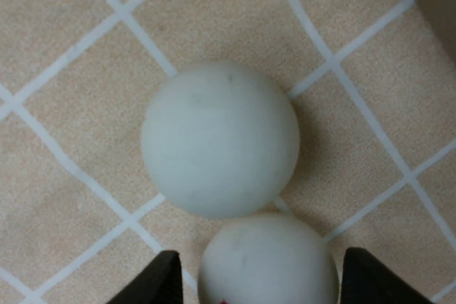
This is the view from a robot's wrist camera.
object width the white ball at (x=220, y=132):
3.8 centimeters
